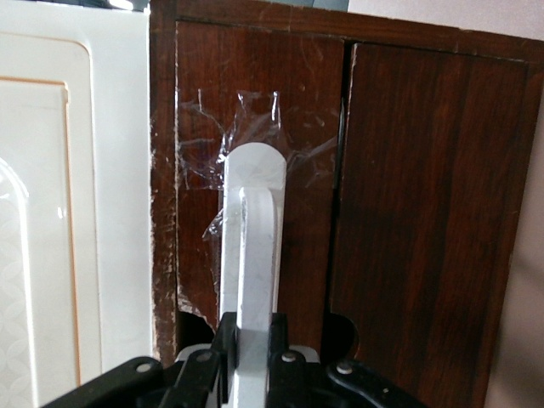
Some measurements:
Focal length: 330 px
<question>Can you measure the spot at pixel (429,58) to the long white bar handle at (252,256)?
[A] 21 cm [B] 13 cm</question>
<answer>B</answer>
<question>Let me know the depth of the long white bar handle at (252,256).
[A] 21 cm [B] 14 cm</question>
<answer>B</answer>
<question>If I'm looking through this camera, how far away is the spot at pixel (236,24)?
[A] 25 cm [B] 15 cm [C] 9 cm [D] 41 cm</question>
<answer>B</answer>
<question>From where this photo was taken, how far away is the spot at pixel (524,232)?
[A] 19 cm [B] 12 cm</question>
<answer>A</answer>
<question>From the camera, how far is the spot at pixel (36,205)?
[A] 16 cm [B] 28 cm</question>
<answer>A</answer>
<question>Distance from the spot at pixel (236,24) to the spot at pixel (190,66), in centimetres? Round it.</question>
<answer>3 cm</answer>
